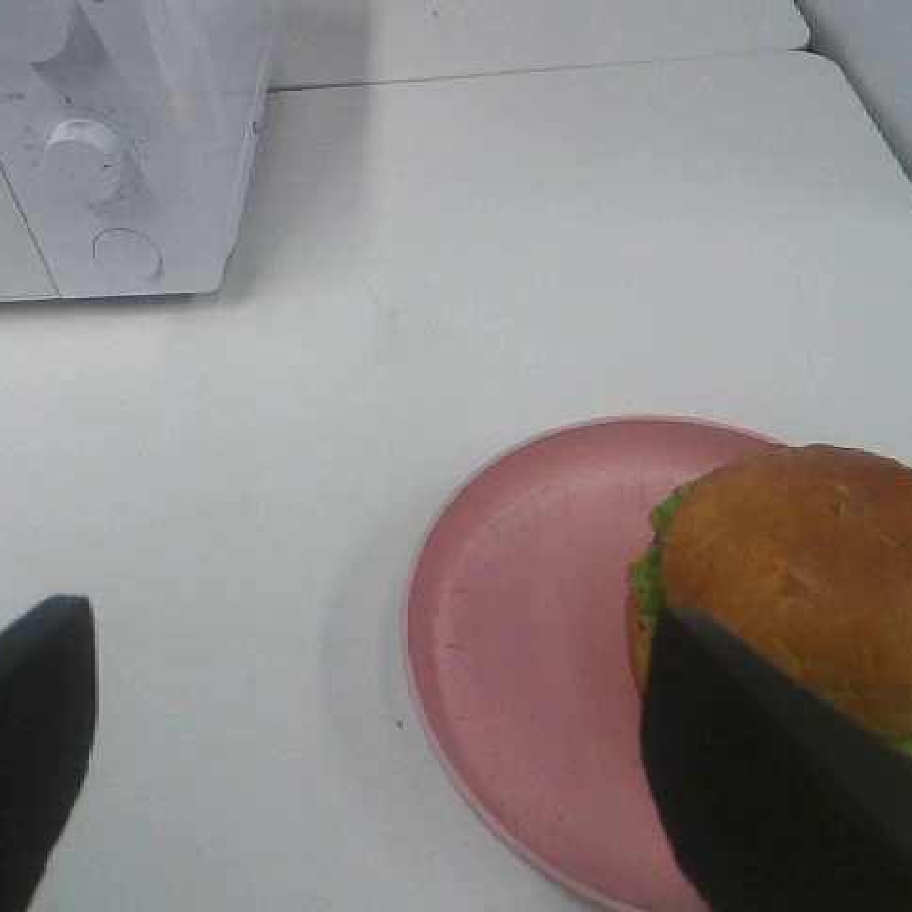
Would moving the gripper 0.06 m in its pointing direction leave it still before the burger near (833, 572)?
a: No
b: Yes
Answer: b
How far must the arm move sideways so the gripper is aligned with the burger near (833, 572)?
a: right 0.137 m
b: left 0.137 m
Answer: a
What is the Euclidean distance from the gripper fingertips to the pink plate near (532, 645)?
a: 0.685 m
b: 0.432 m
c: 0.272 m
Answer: c
